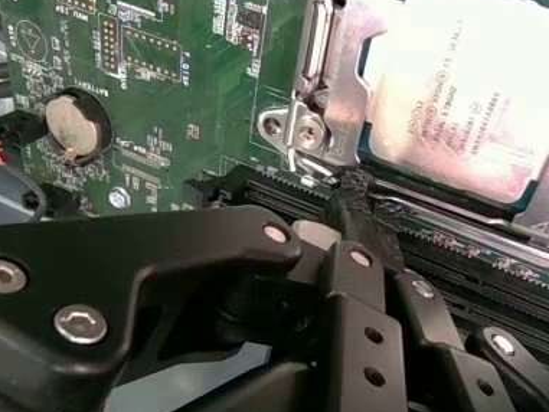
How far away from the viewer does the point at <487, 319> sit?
It's 0.154 m away.
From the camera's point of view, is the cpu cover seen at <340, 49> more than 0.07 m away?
yes
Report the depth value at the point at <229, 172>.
About 0.167 m from the camera.
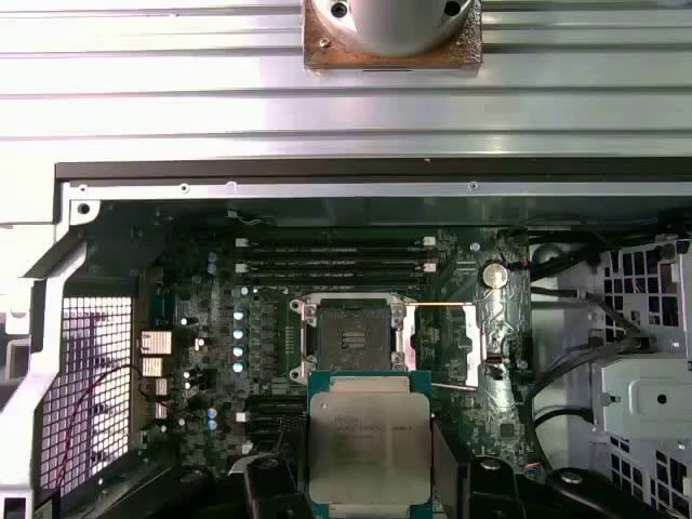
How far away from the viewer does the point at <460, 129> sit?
It's 0.381 m away.
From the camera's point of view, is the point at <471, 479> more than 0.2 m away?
no
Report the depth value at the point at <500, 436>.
About 0.338 m from the camera.
